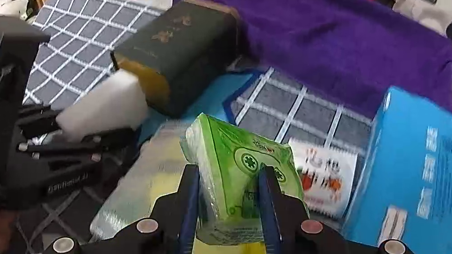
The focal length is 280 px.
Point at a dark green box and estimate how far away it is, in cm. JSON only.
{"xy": [190, 45], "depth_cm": 24.5}
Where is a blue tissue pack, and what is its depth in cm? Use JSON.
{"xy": [409, 195], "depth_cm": 14.4}
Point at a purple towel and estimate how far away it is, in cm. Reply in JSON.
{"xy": [342, 43], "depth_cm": 34.0}
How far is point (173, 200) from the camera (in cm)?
9.2
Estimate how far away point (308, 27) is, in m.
0.347
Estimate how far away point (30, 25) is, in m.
0.124
